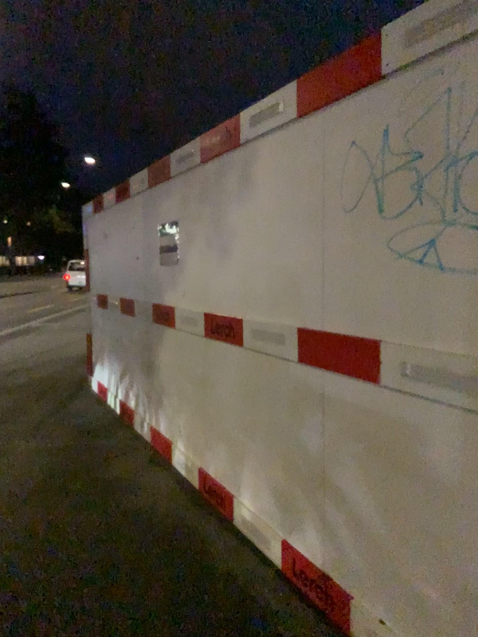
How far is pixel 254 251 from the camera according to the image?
2600 millimetres

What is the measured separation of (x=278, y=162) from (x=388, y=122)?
0.70 meters

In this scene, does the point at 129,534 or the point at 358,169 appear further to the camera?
the point at 129,534

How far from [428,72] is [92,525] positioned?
263 cm

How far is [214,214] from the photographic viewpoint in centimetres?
303

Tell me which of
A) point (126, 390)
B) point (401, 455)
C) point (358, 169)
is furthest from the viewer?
point (126, 390)

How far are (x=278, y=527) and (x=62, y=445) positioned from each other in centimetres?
226

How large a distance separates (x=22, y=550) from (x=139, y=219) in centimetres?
260

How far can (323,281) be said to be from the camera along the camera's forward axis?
209 cm

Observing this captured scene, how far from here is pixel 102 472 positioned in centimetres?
359

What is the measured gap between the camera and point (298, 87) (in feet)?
7.00

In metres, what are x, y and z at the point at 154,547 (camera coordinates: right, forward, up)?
(-0.41, 2.63, -1.16)

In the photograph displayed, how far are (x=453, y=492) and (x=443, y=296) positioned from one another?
570 mm

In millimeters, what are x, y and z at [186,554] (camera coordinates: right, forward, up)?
(-245, 2555, -1165)

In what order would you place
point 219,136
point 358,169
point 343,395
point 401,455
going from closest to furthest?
point 401,455 → point 358,169 → point 343,395 → point 219,136

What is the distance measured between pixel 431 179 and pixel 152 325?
9.52ft

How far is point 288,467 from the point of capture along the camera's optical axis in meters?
2.39

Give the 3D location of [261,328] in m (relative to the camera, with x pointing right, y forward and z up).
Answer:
(0.11, 2.56, -0.08)

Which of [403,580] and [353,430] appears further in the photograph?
[353,430]

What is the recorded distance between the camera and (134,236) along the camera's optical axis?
177 inches

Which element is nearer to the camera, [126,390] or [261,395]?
[261,395]

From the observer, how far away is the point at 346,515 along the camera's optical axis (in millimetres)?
2020

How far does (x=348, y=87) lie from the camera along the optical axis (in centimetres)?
187
